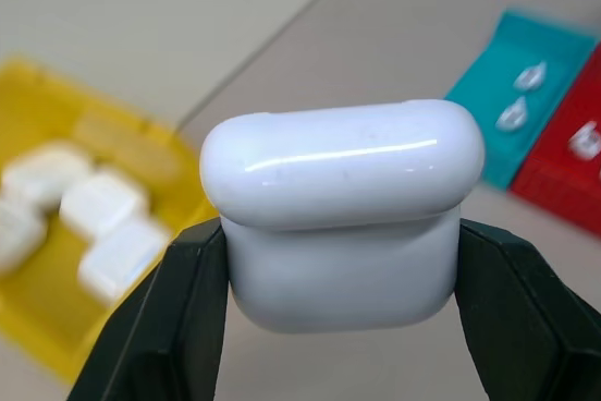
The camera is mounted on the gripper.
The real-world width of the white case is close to 5 centimeters.
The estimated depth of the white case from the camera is 8 centimeters.
